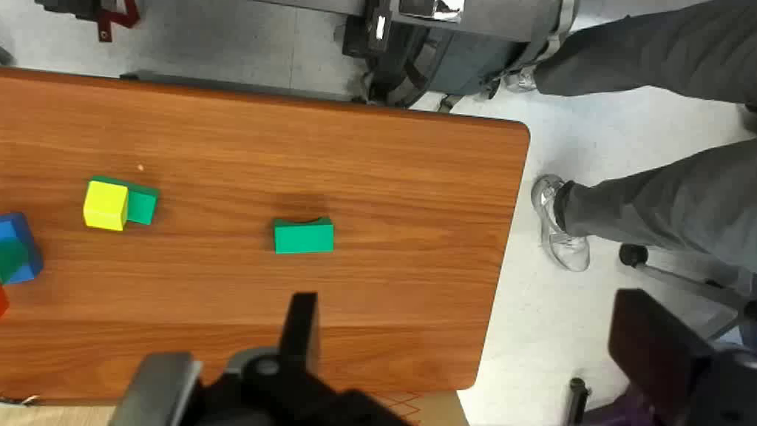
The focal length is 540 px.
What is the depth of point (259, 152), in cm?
52.9
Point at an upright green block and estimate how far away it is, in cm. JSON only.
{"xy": [9, 260], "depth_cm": 47.6}
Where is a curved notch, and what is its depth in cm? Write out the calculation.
Location: (304, 238)
Endpoints: (273, 237), (334, 235)
Apparent size = √((334 − 273)² + (237 − 235)²) = 61 px
Real size ≈ 6.0 cm
Depth = focal length × real size ÷ apparent size = 540 × 6.0 ÷ 61 = 53.1 cm
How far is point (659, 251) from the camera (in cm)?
151.6
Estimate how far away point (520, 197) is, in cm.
138.7
